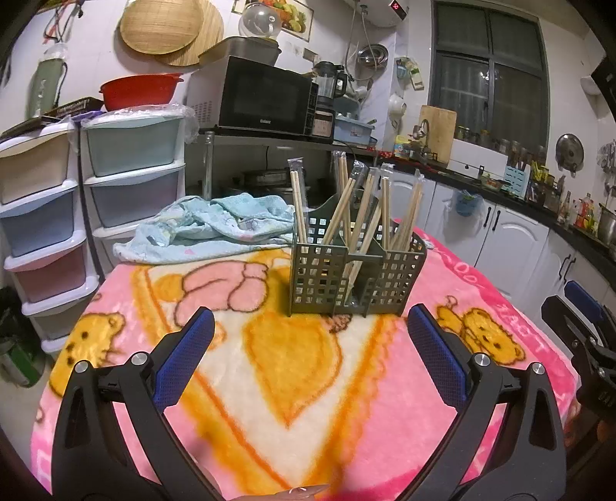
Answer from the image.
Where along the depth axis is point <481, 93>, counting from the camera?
Approximately 1.333 m

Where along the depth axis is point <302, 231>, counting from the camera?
Approximately 0.323 m

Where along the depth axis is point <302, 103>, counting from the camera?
Approximately 0.843 m

